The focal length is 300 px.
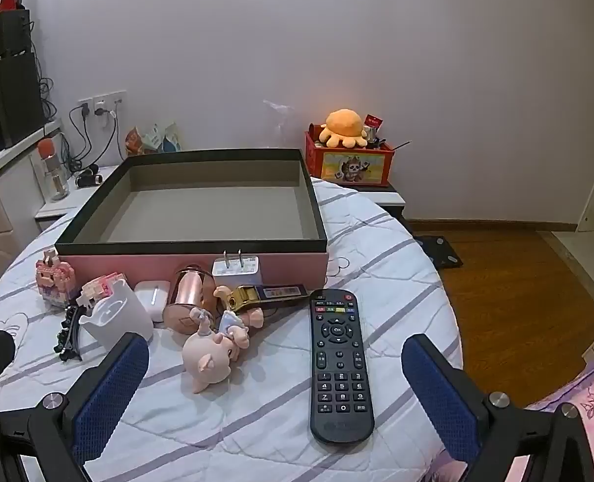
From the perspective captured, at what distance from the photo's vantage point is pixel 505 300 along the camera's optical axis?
4.194ft

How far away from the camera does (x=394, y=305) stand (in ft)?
0.932

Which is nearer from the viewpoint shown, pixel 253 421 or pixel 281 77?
pixel 253 421

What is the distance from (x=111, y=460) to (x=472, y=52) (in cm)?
176.8

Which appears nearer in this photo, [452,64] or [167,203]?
[167,203]

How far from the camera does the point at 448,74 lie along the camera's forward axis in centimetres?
116.6

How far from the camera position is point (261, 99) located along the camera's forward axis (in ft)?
3.785

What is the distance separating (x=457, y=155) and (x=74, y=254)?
1679mm

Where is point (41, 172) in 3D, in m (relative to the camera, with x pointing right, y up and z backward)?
(-1.016, 0.290, -0.876)

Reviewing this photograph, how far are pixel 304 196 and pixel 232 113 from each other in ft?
3.089

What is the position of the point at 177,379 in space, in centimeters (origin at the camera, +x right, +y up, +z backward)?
(-9.3, -11.0, -20.9)

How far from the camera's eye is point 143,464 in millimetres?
146

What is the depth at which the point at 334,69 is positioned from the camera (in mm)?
1117

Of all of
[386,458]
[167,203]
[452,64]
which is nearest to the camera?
[386,458]

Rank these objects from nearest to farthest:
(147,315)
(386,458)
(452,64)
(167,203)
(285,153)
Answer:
(386,458) < (147,315) < (167,203) < (285,153) < (452,64)

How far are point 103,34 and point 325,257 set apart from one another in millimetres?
1328

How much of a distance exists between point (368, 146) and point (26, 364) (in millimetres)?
1228

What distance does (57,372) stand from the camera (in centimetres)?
18.7

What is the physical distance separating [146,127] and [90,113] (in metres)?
0.286

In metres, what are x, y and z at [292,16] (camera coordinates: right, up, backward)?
(0.001, 0.892, -0.966)

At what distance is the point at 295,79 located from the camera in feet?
3.694

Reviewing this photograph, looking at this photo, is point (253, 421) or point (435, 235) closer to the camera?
point (253, 421)

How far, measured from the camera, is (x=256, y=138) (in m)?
1.251
